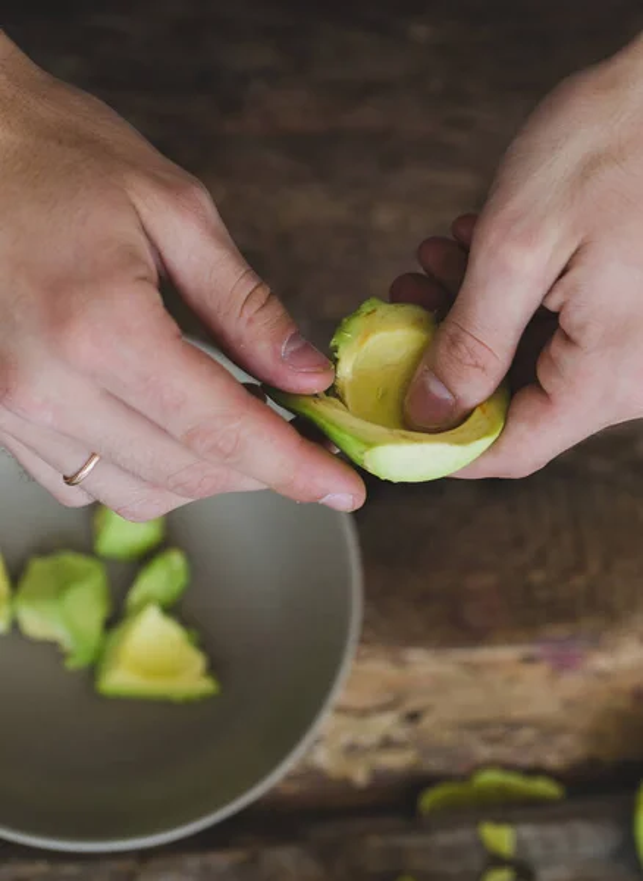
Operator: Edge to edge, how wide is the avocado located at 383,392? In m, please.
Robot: 0.058
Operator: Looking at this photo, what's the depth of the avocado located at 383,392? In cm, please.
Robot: 48.8
